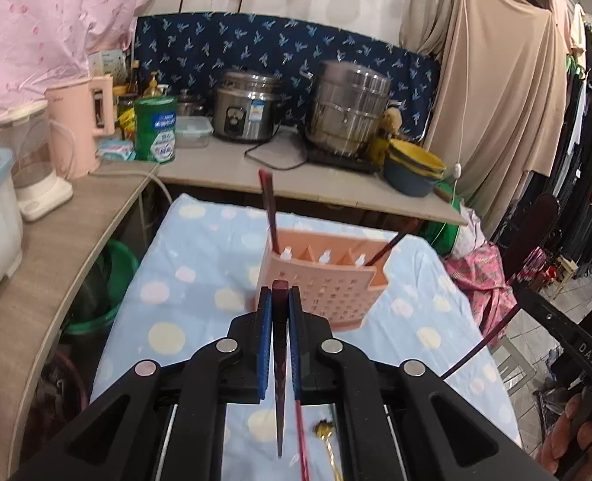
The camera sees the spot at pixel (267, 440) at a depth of 25.4 cm.
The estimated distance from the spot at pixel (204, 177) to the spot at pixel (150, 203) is 22.6 cm.
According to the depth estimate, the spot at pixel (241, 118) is 82.9 cm from the camera.
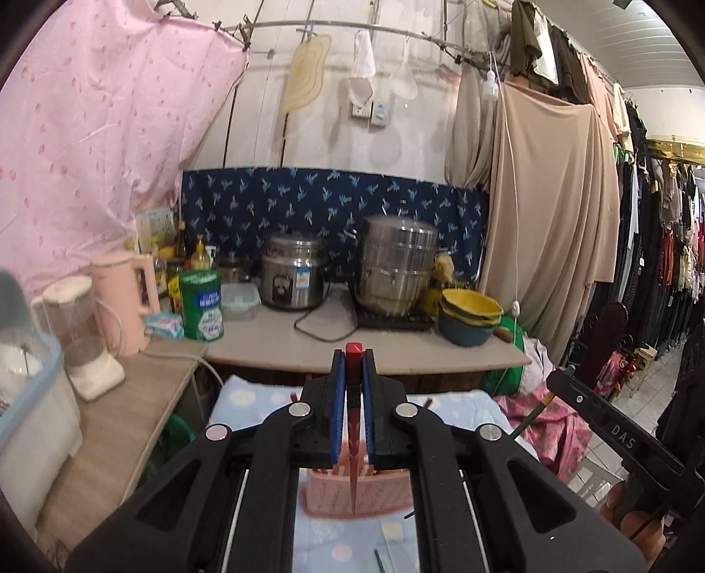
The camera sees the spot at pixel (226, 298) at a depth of 83.0 cm.
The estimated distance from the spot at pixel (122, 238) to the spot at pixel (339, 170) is 89.9 cm.
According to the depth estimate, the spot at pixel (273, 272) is 89.9 cm from the camera.
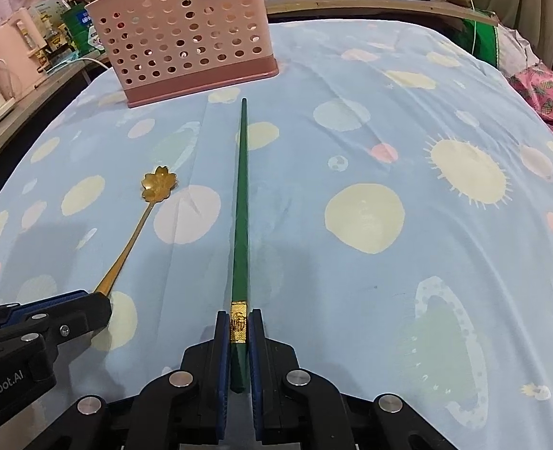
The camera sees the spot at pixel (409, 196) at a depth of 16.3 cm.
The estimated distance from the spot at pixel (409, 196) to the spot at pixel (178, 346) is 15.0 cm.
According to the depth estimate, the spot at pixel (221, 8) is 23.3 cm from the camera.
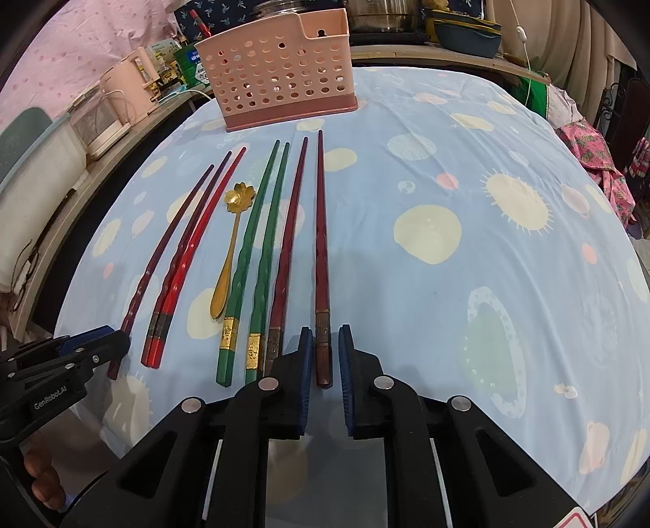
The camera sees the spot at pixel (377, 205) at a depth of 16.9 cm.
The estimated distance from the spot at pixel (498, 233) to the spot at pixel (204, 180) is 27.2 cm.
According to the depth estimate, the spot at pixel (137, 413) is 11.5 cm from the camera.
